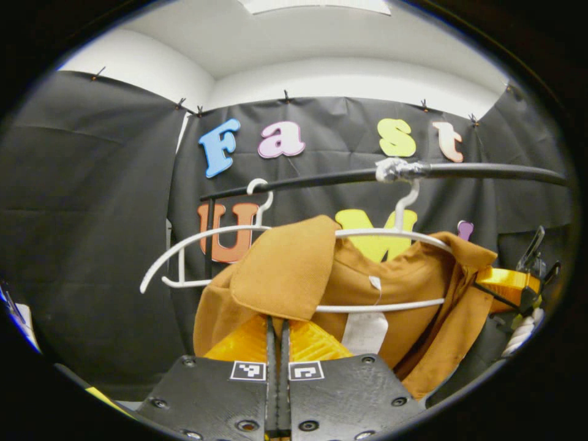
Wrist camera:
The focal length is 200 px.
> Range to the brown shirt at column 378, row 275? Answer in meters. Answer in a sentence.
The brown shirt at column 378, row 275 sits about 0.175 m away.
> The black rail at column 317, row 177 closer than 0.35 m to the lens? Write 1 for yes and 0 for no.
1
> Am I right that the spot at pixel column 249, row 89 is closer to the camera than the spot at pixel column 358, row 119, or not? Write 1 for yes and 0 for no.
0
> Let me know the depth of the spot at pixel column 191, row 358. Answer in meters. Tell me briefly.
0.058 m.
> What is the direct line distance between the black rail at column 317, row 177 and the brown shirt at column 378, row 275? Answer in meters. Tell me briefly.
Approximately 0.146 m.
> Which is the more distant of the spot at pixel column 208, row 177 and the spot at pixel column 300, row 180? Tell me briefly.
Farther: the spot at pixel column 208, row 177
